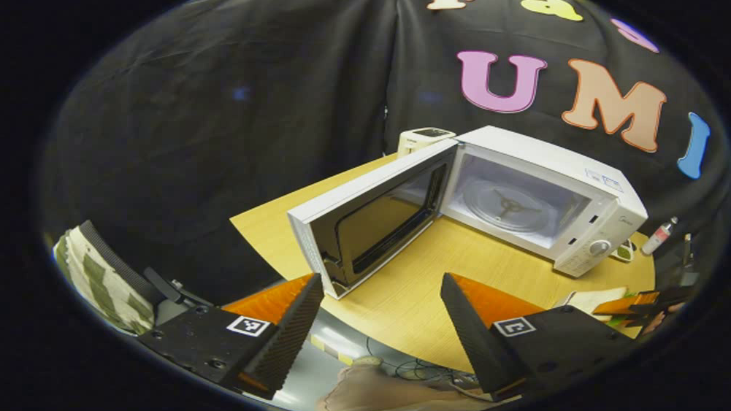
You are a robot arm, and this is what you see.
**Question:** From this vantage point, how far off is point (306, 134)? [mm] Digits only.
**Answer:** 751

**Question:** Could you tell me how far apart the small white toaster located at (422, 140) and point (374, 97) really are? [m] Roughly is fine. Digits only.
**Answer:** 0.36

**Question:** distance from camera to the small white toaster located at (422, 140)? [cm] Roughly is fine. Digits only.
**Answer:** 65

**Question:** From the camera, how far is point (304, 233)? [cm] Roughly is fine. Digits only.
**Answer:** 22

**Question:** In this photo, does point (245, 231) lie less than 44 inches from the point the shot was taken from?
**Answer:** Yes

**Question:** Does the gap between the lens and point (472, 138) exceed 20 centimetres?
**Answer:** Yes

